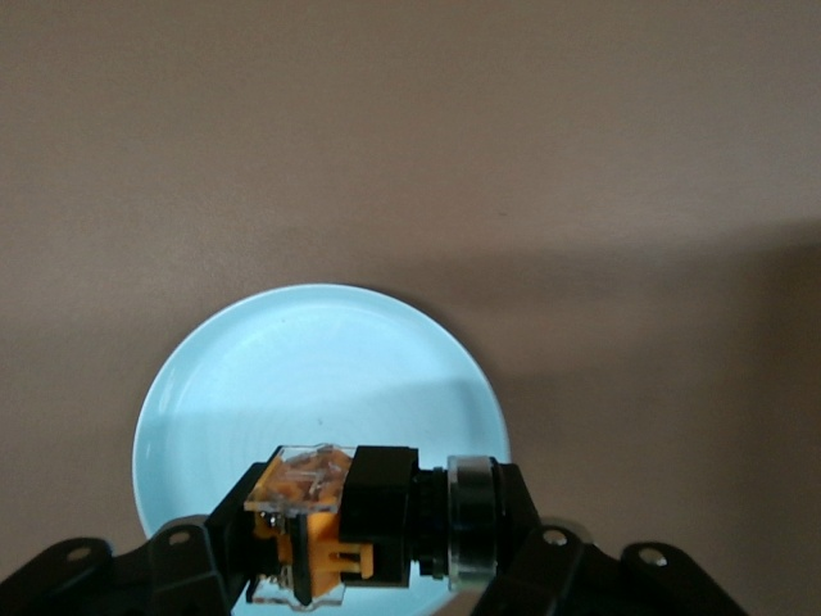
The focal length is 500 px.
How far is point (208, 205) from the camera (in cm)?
25.0
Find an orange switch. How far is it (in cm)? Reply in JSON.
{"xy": [347, 520], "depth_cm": 12.1}
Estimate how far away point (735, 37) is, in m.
0.258
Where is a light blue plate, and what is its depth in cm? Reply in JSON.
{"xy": [321, 372], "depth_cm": 25.4}
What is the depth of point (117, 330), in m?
0.253
